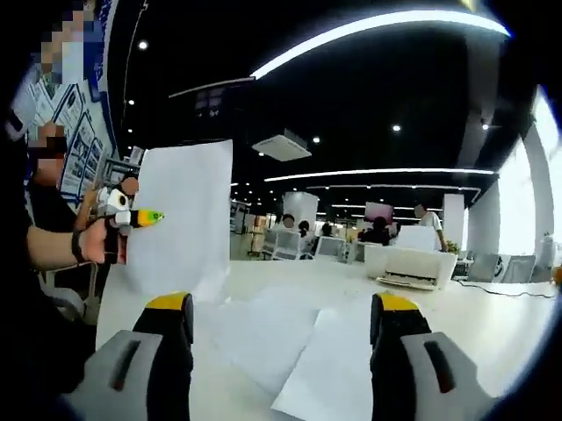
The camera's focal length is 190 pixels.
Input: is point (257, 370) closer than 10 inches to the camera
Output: Yes.
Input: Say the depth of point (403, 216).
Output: 205.7 inches.
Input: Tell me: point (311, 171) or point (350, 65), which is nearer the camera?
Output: Point (350, 65).
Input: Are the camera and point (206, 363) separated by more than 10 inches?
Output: No.
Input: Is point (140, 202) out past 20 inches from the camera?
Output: No.
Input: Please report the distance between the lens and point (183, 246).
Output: 11.0 inches.
